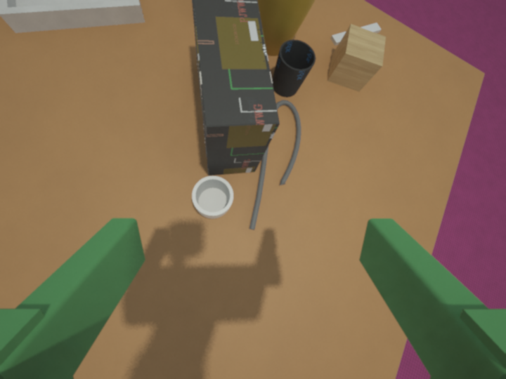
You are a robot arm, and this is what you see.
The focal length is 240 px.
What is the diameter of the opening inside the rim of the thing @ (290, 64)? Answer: About 40 mm.
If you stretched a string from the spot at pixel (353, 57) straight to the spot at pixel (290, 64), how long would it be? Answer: About 78 mm.
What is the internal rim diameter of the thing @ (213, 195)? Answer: About 34 mm.
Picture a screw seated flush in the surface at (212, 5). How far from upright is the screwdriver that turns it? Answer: About 0 degrees.
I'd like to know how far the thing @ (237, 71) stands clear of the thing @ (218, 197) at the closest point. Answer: About 12 mm.
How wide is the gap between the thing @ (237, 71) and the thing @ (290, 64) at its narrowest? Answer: About 38 mm.
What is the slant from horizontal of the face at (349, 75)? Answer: About 90 degrees.
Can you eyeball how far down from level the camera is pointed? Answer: About 73 degrees.
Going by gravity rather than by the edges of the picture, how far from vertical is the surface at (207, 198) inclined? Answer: About 90 degrees.
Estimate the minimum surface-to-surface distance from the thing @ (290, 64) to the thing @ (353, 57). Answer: About 44 mm.
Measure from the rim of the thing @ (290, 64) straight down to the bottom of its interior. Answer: About 51 mm.
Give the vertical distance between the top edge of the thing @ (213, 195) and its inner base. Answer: About 30 mm.
